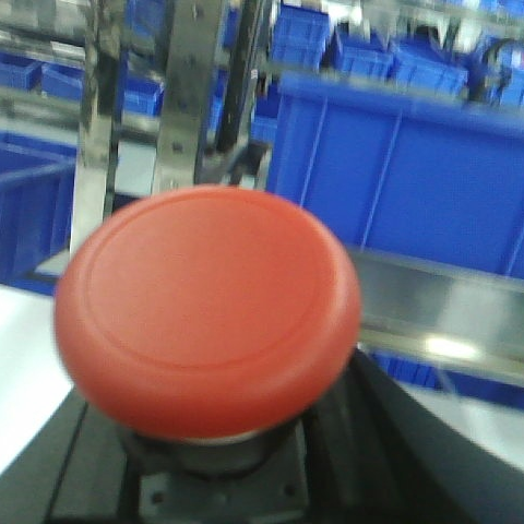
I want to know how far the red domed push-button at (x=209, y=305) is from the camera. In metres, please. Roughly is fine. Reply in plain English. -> In this image, the depth of the red domed push-button at (x=209, y=305) is roughly 0.08 metres.
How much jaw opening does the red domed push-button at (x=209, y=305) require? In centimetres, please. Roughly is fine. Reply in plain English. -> To grasp the red domed push-button at (x=209, y=305), the gripper must open about 4 centimetres.
